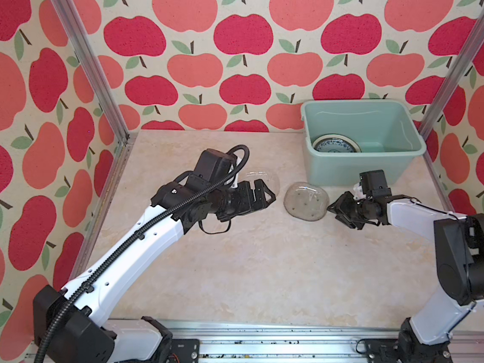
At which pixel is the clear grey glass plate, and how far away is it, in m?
(304, 201), 1.047 m
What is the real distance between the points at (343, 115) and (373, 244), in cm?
45.1
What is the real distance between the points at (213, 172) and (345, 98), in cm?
76.1
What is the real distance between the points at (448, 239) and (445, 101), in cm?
79.4
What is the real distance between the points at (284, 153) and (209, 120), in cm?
32.2
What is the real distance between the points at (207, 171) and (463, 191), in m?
0.890
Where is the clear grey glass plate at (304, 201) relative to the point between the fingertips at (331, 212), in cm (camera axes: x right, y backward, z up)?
-7.5, -6.9, 2.9
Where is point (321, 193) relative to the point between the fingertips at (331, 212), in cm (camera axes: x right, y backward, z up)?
-1.7, -7.1, 5.3
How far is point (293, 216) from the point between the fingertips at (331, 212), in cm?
12.1
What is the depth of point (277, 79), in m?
1.092
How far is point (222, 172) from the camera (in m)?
0.590
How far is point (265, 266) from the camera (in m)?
0.901
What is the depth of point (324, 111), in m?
1.099
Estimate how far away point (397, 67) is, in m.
1.050
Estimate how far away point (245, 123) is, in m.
1.239
